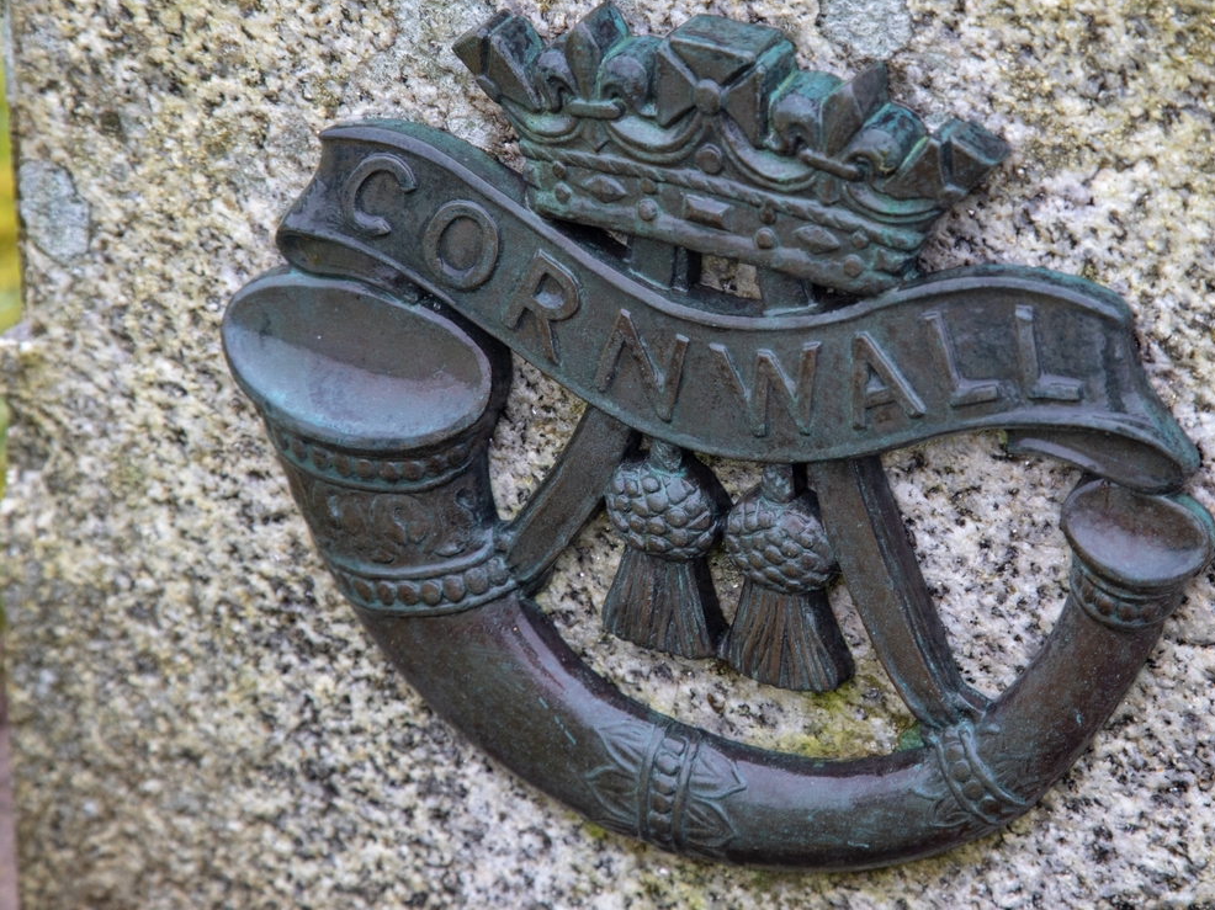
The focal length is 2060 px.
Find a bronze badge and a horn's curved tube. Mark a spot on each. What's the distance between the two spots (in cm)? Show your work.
Bronze badge: pixel (696, 390), depth ≈ 61.2 cm
Horn's curved tube: pixel (550, 702), depth ≈ 66.9 cm
Gap in the image plane ≈ 11.2 cm
Depth gap = 66.9 − 61.2 = 5.7 cm
Total distance = √(gap in the image plane² + depth gap²) = √(11.2² + 5.7²) = 12.6 cm
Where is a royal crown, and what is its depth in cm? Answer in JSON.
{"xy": [726, 145], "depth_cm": 57.9}
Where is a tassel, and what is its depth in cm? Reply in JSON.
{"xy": [784, 590], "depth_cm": 63.1}
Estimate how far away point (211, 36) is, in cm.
65.6
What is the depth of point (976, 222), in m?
0.588
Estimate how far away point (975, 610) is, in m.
0.632
